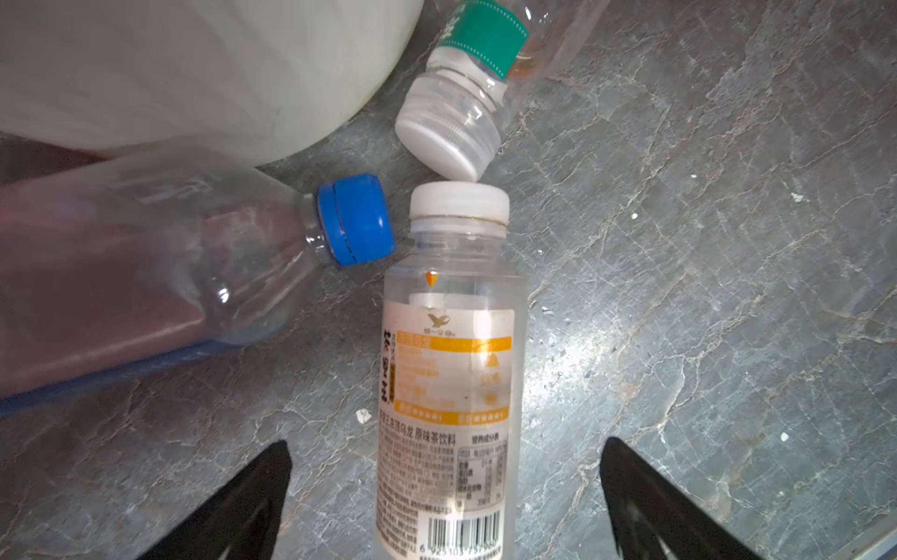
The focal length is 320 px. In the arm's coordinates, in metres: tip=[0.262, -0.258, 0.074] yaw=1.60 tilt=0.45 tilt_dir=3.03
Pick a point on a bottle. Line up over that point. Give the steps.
Bottle: at (450, 383)
Spot straight below the gripper: (440, 445)
Error right in the image ≈ 0.004 m
Error up in the image ≈ 0.018 m
Image right, in the arm's axes = (cos(yaw), sin(yaw)) = (cos(1.60), sin(1.60)) = (-0.029, 1.000)
Image up, in the arm's axes = (-sin(yaw), cos(yaw)) = (-1.000, -0.029)
Move = error right × image right + error up × image up = 0.004 × (-0.029, 1.000) + 0.018 × (-1.000, -0.029) = (-0.018, 0.003) m
New position = tip + move = (0.262, -0.258) + (-0.018, 0.003) = (0.244, -0.255) m
Distance to move = √((-0.018)² + 0.003²) = 0.018 m
Lined up before the move (within 0.02 m)? 0.018 < 0.02, so yes
